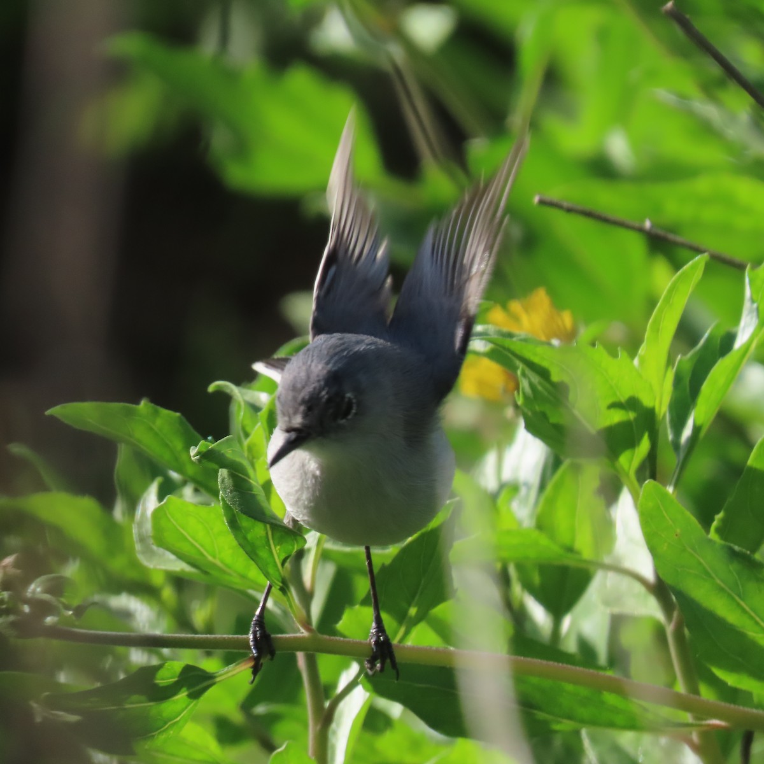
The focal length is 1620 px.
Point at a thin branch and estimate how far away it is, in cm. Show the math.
Location: (640, 230)
Edge pixels: (535, 196), (749, 263)
Span in pixels = √((749 − 535)² + (263 − 196)²) = 224 px
Physical span ≈ 4.0 cm
Distance = focal length × physical span / span in pixels = 1620 × 4.0 / 224 = 28.9 cm
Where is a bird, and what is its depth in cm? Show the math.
Location: (379, 375)
Edge pixels: (253, 677), (516, 142)
Span in pixels = √((516 − 253)² + (677 − 142)²) = 596 px
Physical span ≈ 11.2 cm
Distance = focal length × physical span / span in pixels = 1620 × 11.2 / 596 = 30.4 cm
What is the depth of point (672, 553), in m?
0.262
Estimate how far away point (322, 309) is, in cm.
32.7
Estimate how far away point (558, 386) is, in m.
0.285
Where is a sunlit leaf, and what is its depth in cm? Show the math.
Location: (527, 701)
Edge pixels: (364, 680), (673, 722)
Span in pixels = √((673 − 364)² + (722 − 680)²) = 312 px
Physical span ≈ 5.3 cm
Distance = focal length × physical span / span in pixels = 1620 × 5.3 / 312 = 27.5 cm
